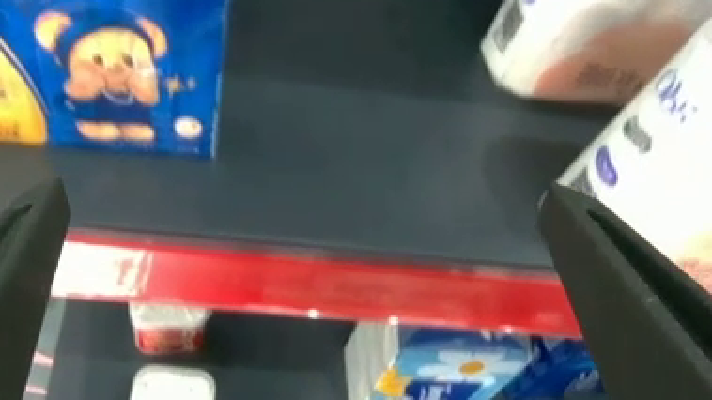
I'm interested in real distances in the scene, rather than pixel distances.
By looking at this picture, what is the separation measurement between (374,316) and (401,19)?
0.256 metres

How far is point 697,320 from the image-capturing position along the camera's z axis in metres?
0.101

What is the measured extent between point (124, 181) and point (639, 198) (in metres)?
0.296

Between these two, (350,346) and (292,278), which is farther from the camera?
(350,346)

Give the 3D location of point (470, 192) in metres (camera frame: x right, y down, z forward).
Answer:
(0.074, -0.005, 0.427)

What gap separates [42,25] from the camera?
290 mm

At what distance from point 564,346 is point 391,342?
0.773 feet

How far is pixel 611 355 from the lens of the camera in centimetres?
11.0

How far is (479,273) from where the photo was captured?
39.4 centimetres

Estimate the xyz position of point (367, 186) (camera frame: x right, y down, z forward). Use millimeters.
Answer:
(5, -8, 407)

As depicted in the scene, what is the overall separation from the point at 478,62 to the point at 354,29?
0.101 meters

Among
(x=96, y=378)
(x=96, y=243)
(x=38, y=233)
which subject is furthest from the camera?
(x=96, y=378)

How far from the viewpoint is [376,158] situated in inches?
16.68

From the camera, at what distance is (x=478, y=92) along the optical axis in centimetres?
49.0

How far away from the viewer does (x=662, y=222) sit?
37.3 centimetres

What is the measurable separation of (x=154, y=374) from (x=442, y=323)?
34.8 cm

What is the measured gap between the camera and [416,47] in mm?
503

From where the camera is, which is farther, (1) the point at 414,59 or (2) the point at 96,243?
(1) the point at 414,59

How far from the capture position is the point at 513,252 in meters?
0.407

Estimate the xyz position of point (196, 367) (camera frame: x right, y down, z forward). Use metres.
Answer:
(-0.193, 0.202, 0.717)

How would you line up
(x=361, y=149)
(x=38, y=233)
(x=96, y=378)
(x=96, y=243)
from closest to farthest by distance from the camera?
(x=38, y=233) → (x=96, y=243) → (x=361, y=149) → (x=96, y=378)

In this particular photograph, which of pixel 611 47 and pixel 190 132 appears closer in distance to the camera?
pixel 190 132

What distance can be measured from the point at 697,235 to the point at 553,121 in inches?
5.93
